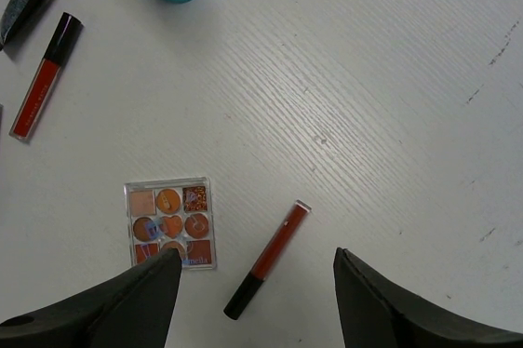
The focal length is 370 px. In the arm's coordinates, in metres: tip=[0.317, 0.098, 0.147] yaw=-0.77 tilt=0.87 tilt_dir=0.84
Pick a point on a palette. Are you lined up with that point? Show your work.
Palette: pixel (169, 211)
Going straight down, the gripper lands at: (272, 235)
Gap right in the picture ≈ -0.080 m
Gap up in the picture ≈ 0.018 m
Picture right, in the arm's axes = (cos(yaw), sin(yaw)) = (cos(-0.77), sin(-0.77)) = (0.718, -0.696)
Picture up, in the arm's axes = (-sin(yaw), cos(yaw)) = (0.696, 0.718)
Move = gap right × picture right + gap up × picture up = -0.080 × (0.718, -0.696) + 0.018 × (0.696, 0.718) = (-0.045, 0.069) m
Target = tip + move = (0.317, 0.098) + (-0.045, 0.069) = (0.272, 0.167) m
Distance to move = √((-0.045)² + 0.069²) = 0.082 m
Lined up (within 0.02 m)? 0.082 ≥ 0.02, so no
